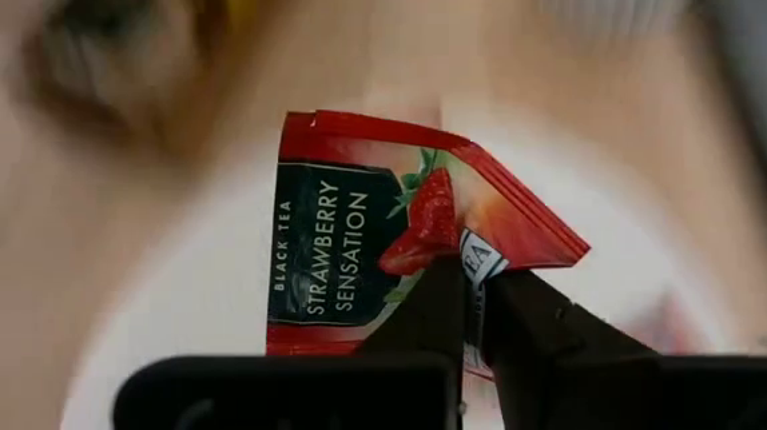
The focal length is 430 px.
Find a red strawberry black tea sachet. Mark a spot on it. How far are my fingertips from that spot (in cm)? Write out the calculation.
Where the fingertips would meet: pixel (471, 266), depth: about 10.9 cm
Red strawberry black tea sachet: pixel (398, 196), depth: about 10.4 cm
Ahead = object depth - fingertip depth = 10.4 - 10.9 = -0.5 cm
Right of the fingertips: about -1.8 cm
Down from the fingertips: about -1.8 cm
Straight-line distance = sqrt(ahead^2 + right^2 + down^2) = sqrt((-0.5)^2 + (-1.8)^2 + (-1.8)^2) = 2.6 cm
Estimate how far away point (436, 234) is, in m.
0.100
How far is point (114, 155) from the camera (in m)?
0.240
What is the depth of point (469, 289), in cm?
9.1
